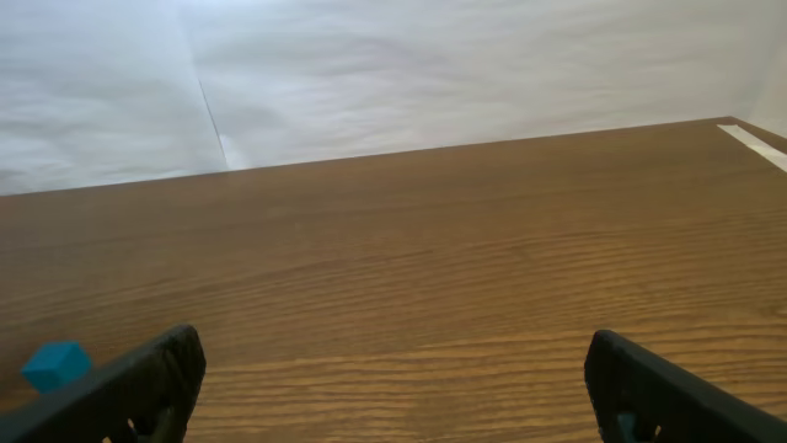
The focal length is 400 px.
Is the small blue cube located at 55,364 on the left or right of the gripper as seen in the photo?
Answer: left
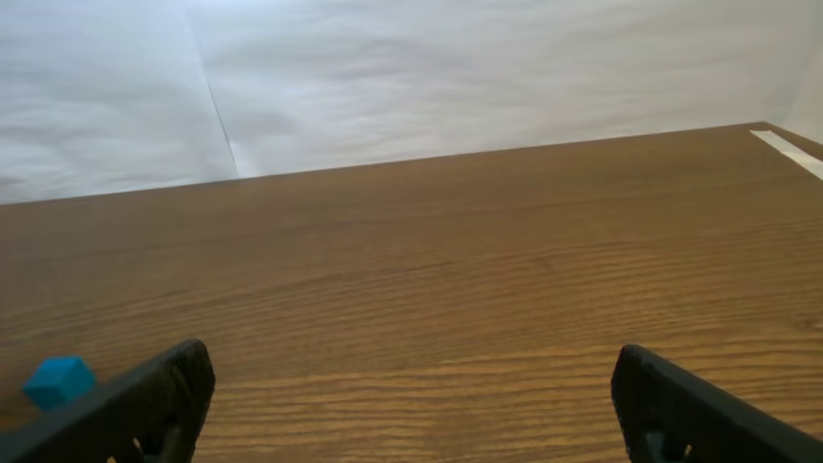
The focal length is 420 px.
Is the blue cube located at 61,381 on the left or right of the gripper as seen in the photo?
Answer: left
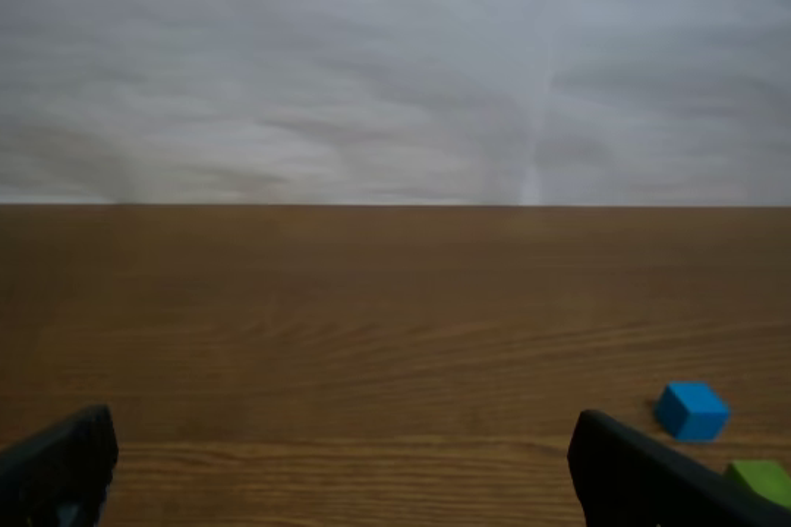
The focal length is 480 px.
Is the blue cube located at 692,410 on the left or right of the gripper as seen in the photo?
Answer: right
